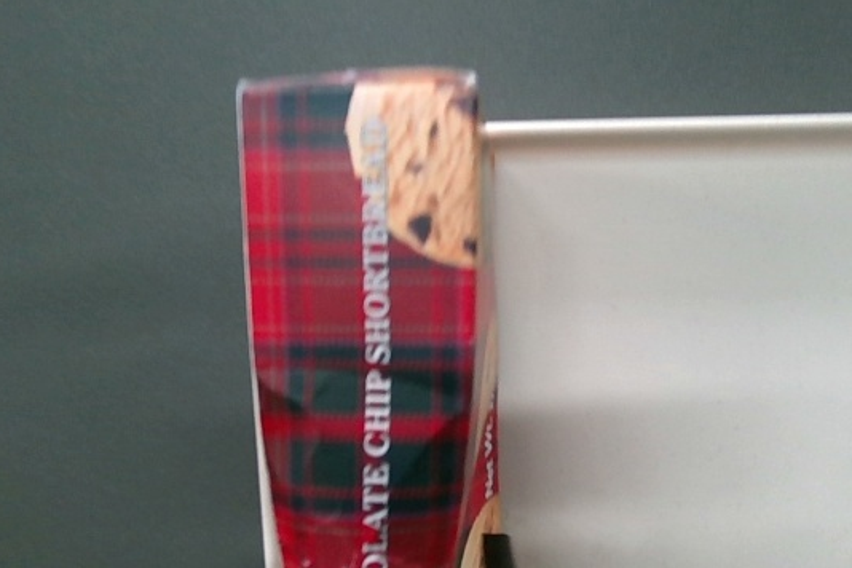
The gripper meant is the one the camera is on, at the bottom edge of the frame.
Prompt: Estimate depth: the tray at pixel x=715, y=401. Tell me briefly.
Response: Around 7.4 in.

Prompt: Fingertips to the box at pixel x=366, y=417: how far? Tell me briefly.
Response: The gap is 3.0 in.

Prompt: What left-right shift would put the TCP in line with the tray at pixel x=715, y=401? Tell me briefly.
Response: Looks like 3.7 in to the right.

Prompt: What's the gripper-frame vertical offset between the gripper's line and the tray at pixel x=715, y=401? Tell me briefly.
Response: 1.4 in up in the tool frame.

